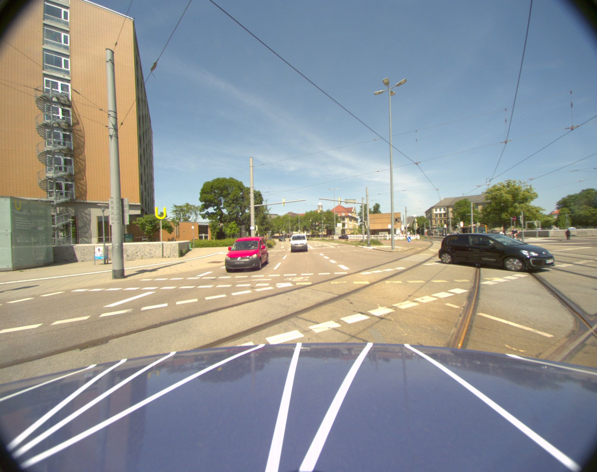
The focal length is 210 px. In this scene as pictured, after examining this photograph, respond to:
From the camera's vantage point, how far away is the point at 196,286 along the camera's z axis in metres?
8.06

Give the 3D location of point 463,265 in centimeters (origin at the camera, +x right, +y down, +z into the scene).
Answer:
(771, 126, 986)

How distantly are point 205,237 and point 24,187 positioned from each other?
80.9ft

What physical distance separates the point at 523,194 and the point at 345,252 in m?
97.8

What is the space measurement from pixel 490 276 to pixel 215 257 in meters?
19.2

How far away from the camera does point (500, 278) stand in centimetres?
707

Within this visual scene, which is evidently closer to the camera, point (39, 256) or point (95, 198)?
point (39, 256)

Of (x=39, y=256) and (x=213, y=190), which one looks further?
(x=213, y=190)

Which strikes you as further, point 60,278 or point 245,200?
point 245,200

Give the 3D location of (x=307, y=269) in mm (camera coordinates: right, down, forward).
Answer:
(373, 1561, 10409)

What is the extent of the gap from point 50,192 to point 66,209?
267 cm

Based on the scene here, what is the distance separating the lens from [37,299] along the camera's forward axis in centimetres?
709

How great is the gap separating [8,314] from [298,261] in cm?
1263

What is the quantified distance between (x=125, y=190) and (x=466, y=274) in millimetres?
44250

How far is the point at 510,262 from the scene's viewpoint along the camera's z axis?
7892 millimetres

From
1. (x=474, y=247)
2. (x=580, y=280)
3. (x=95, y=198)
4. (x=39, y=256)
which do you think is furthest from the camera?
(x=95, y=198)

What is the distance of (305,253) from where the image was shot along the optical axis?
20.7m

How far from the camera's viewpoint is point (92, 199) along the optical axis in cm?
3190

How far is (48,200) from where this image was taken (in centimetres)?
2954

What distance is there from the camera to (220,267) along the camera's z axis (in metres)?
14.1

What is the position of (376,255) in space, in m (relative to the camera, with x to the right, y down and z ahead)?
(5.68, 1.28, 15.42)

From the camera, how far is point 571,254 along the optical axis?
12.2 m

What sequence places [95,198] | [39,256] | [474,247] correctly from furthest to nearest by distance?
[95,198] > [39,256] > [474,247]
